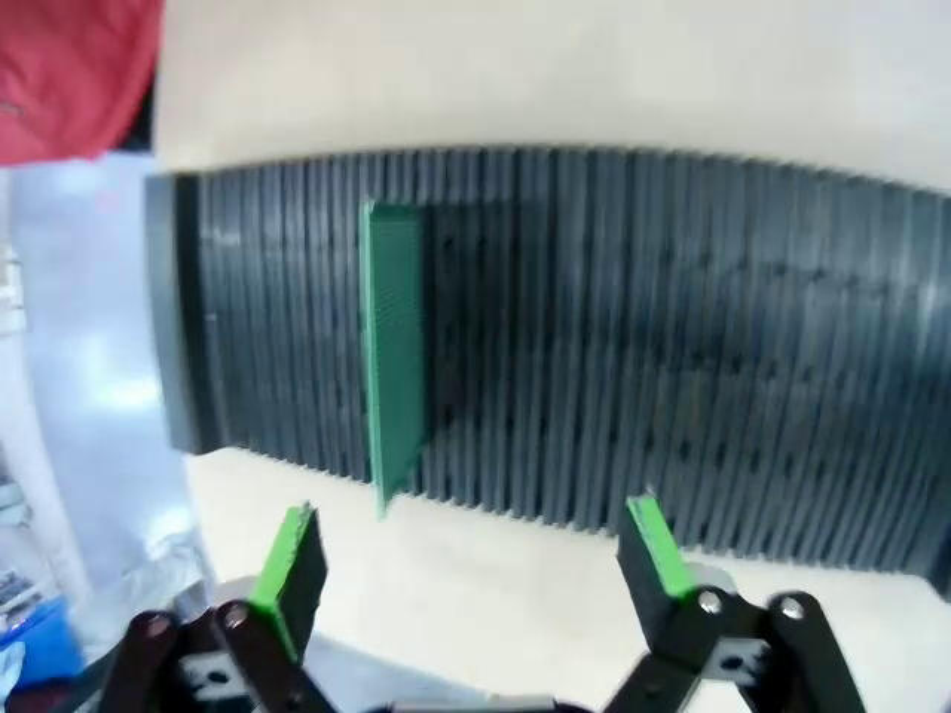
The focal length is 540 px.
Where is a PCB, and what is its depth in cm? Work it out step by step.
Pixel: (393, 358)
Endpoints: (390, 203), (396, 491)
Size in pixels = sqrt((396 - 390)^2 + (491 - 203)^2) = 288 px
Actual size ≈ 11.9 cm
Depth = focal length * actual size / size in pixels = 540 * 11.9 / 288 = 22.3 cm
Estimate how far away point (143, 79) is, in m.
0.39
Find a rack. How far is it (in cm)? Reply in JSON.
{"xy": [667, 342], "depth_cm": 21.2}
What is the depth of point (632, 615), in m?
0.27
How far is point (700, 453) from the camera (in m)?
0.22
